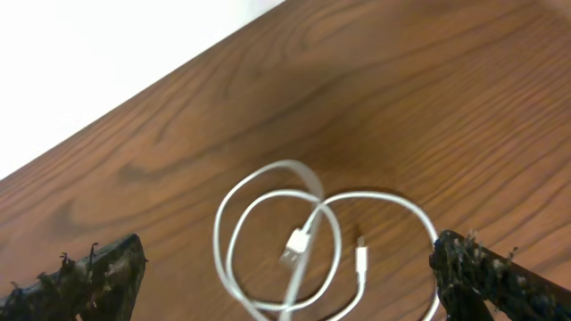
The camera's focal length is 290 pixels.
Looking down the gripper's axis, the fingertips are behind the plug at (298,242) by 0.101 m.
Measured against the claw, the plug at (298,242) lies right.
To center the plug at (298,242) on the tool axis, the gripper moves 0.011 m to the right and 0.076 m down.
